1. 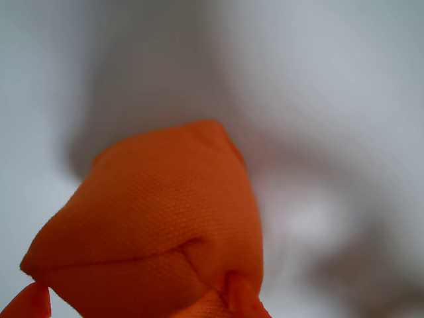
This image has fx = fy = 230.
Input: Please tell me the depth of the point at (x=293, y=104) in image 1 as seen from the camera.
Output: Around 0.115 meters
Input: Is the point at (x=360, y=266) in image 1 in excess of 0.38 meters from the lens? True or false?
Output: False
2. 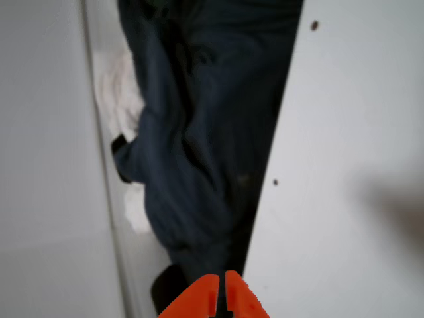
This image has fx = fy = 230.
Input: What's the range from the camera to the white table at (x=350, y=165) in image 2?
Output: Around 0.177 meters
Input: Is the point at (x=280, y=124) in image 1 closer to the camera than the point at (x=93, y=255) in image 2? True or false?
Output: True
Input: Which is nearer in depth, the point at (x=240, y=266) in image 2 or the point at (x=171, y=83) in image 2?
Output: The point at (x=171, y=83) in image 2
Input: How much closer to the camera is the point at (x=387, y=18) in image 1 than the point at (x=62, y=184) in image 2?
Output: 1.045 meters
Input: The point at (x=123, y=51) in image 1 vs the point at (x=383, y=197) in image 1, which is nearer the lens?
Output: The point at (x=123, y=51) in image 1
